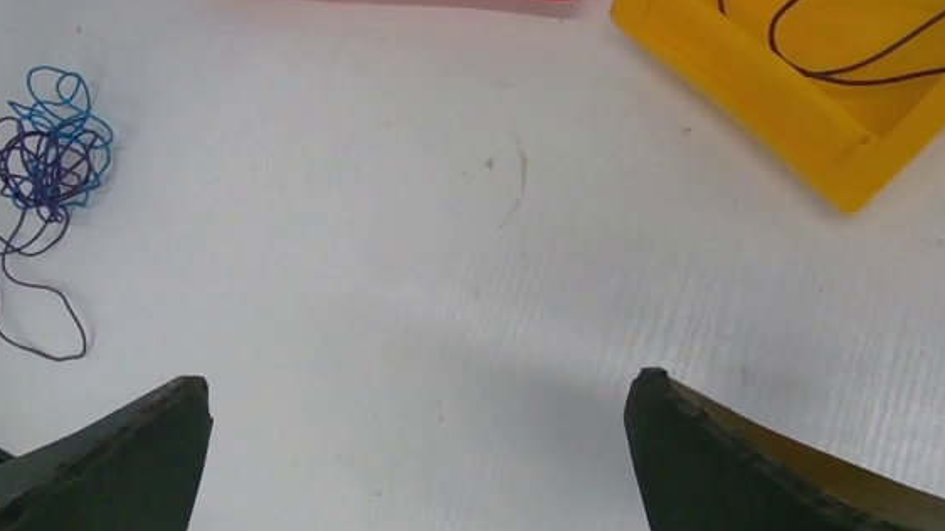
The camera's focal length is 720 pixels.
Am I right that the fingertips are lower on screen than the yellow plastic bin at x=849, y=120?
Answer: yes
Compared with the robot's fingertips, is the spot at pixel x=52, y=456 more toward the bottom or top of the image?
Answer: bottom
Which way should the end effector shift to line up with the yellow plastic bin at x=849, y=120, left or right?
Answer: right
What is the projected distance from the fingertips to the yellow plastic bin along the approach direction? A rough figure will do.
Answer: approximately 11 cm
